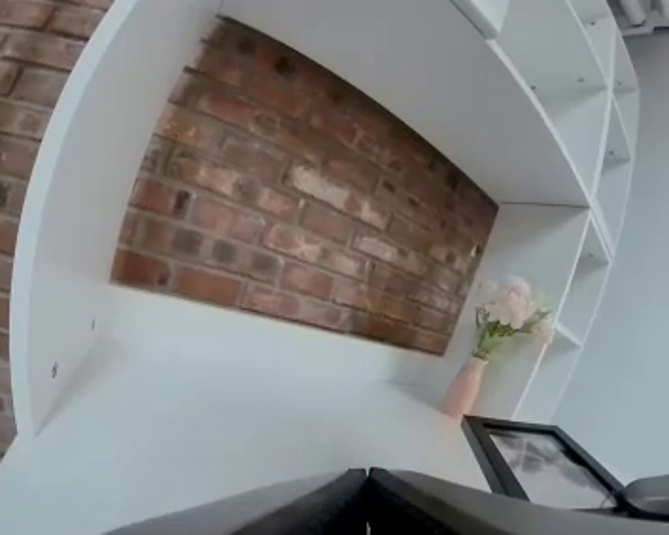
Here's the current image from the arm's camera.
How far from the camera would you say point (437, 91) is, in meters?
roughly 0.402 meters
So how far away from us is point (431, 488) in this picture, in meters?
roughly 0.072 meters
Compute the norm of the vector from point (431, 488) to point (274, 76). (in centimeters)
roughly 59.6 centimeters
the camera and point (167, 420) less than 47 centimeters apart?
yes
